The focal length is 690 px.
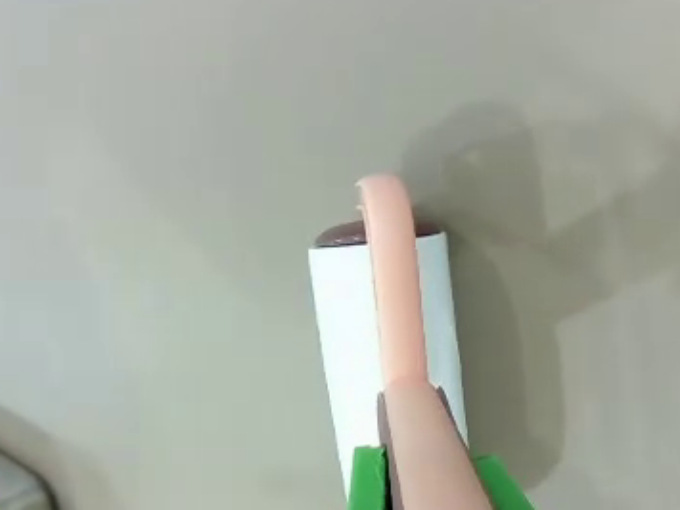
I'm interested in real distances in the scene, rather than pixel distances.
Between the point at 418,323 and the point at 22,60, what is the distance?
0.32 metres

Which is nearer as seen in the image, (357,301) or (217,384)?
(357,301)

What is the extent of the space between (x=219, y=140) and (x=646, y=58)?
17.5 centimetres

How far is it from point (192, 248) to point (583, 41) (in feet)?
0.62

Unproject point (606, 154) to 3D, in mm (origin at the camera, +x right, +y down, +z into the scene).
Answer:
(82, -33, 206)

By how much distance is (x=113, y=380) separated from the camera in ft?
1.20

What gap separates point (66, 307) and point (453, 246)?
242mm

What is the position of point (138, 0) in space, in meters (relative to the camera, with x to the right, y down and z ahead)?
(-0.098, -0.120, 0.308)

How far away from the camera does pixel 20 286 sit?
0.41m

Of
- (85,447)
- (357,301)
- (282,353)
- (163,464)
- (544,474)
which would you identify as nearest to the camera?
(357,301)

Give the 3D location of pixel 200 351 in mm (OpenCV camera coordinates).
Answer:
(-66, 44, 321)

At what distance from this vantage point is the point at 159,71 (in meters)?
0.31

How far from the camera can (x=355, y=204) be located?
0.26m

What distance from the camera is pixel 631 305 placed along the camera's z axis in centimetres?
20.9

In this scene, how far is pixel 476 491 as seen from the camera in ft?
0.40

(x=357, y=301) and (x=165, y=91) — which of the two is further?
(x=165, y=91)

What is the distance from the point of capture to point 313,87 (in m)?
0.26

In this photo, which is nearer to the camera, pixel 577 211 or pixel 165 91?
pixel 577 211

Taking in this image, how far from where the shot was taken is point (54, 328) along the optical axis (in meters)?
0.39

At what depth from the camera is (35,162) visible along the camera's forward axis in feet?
1.23

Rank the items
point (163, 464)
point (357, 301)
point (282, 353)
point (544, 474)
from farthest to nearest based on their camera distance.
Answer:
point (163, 464) > point (282, 353) > point (544, 474) > point (357, 301)

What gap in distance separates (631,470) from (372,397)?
0.316ft

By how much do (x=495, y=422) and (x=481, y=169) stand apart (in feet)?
0.30
